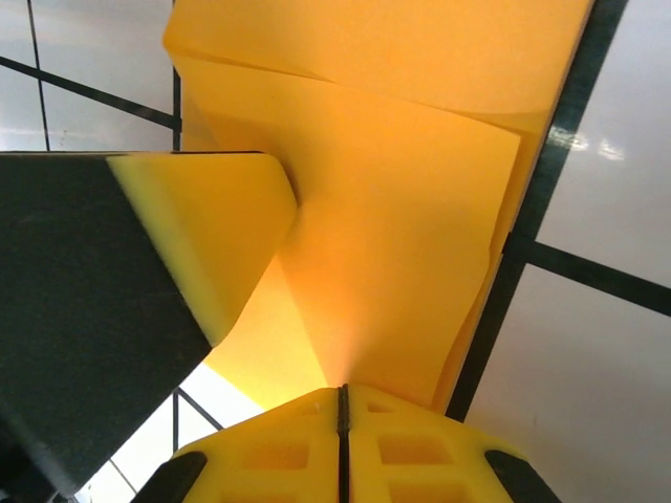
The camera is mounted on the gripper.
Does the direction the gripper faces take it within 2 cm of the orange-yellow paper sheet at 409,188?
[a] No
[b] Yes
[a]

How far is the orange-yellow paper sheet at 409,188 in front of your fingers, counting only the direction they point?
0.008 m

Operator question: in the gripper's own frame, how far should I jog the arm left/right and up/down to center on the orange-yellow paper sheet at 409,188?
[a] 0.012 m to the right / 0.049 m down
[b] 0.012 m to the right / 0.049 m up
[b]

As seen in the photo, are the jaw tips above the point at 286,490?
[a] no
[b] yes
[b]

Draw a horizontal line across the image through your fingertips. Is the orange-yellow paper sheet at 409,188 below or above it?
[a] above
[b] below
[a]

